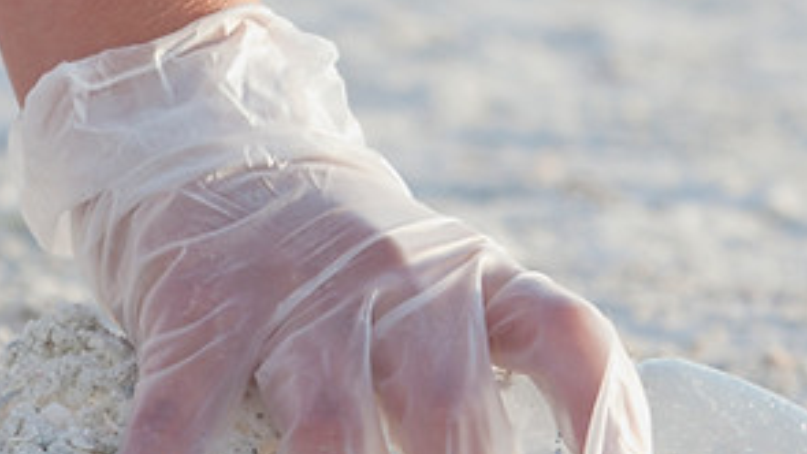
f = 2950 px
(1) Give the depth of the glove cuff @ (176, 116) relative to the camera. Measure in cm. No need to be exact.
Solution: It's 67 cm away.
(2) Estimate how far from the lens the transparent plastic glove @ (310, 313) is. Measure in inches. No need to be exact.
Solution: It's roughly 25 in from the lens.
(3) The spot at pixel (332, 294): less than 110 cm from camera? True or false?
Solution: True.
